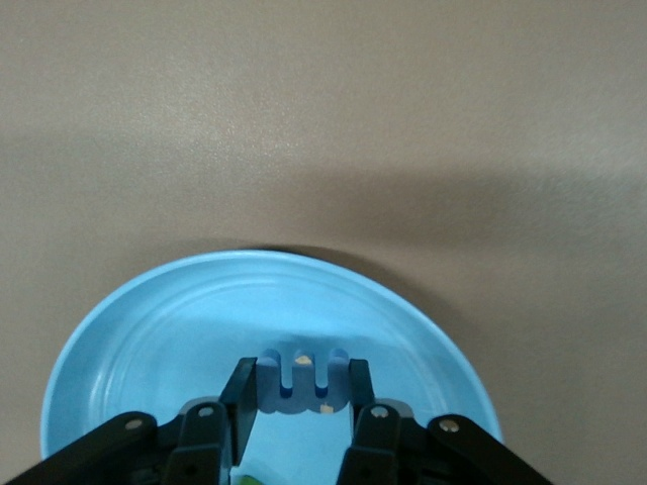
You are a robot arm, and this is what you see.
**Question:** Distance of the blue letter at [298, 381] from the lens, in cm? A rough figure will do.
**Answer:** 15 centimeters

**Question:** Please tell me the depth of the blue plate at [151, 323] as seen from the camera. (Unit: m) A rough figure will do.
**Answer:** 0.18 meters

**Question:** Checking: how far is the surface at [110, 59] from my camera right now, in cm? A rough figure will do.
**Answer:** 17 centimeters

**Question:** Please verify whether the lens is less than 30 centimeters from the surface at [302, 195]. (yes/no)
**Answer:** Yes

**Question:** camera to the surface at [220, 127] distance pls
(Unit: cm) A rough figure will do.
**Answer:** 17 centimeters

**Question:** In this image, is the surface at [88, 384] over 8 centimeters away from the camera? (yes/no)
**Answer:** Yes

